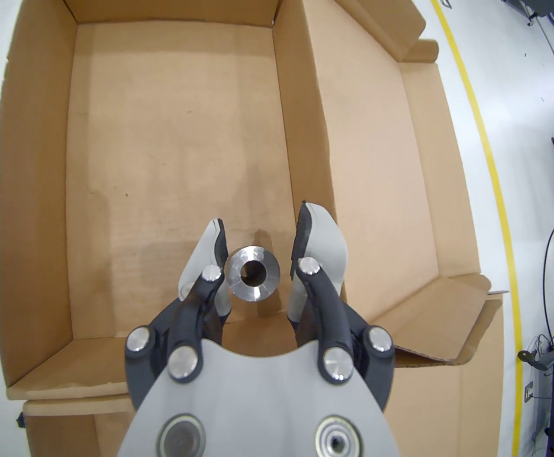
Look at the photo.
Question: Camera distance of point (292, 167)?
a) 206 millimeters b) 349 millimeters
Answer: a) 206 millimeters

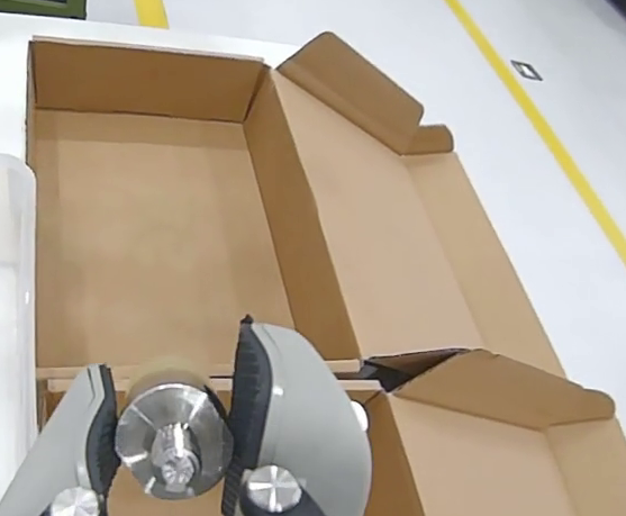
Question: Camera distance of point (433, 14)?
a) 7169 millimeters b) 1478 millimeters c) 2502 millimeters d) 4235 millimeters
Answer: c) 2502 millimeters

